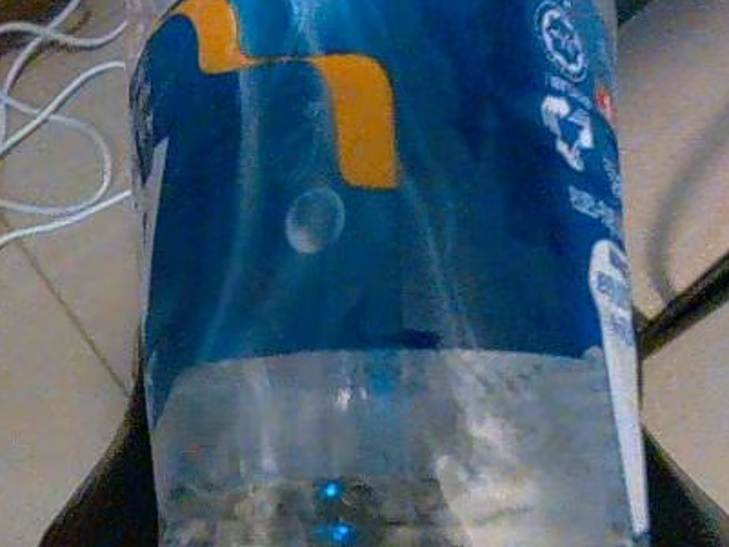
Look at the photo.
camera depth of pixel (x=173, y=137): 64mm
camera-to-pixel (x=15, y=6) distance: 738mm
measured depth of pixel (x=502, y=111): 61mm
deeper of pixel (x=60, y=117) and pixel (x=569, y=111): Pixel (x=60, y=117)
lens-to-pixel (x=173, y=108) distance: 65mm
measured distance pixel (x=569, y=111) to pixel (x=60, y=117): 790mm
